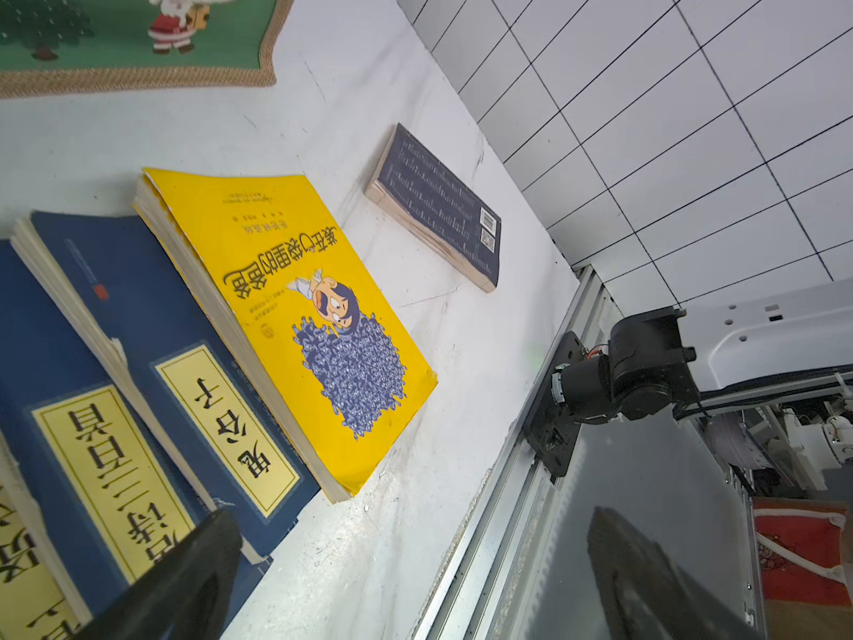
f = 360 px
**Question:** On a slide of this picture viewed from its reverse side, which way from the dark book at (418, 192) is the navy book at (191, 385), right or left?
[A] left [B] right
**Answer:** B

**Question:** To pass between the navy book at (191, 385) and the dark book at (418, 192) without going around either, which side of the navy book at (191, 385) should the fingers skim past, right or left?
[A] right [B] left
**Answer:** A

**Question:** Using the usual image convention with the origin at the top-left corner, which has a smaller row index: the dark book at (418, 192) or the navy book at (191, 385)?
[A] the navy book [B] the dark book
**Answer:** B

